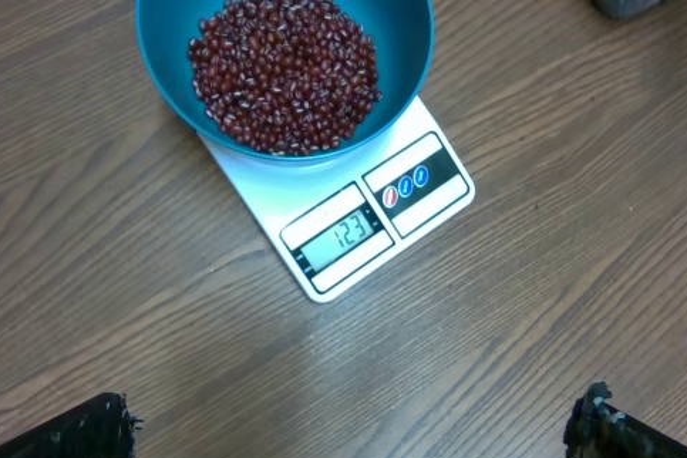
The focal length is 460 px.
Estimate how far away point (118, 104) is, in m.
0.341
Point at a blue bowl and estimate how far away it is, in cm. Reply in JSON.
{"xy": [167, 23], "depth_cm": 27.2}
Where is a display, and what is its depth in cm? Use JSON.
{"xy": [337, 241], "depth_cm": 33.4}
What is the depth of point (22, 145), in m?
0.329
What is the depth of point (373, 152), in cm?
33.9
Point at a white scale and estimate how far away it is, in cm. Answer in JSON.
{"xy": [347, 208], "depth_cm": 33.5}
